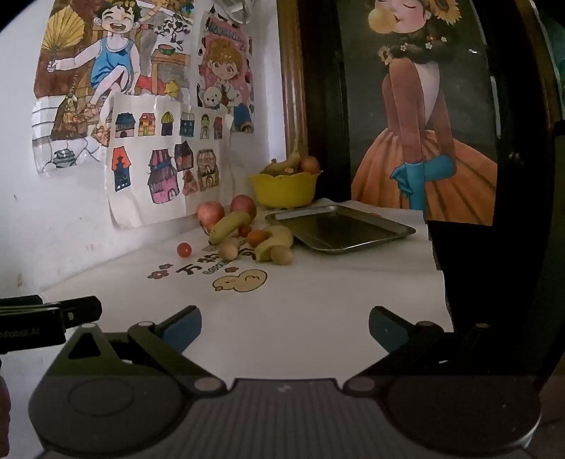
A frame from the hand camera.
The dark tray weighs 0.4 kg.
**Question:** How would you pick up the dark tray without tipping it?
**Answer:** Hold it level by opposite rims.

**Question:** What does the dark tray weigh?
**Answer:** 0.4 kg

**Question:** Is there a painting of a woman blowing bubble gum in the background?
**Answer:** Yes, a large painting shows a woman with a yellow bubble at her mouth.

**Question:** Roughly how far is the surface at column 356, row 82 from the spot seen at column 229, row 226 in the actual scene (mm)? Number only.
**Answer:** 798

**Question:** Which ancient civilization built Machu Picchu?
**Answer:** The Inca built Machu Picchu in the fifteenth century.

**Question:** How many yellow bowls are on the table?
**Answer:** There is one yellow bowl.

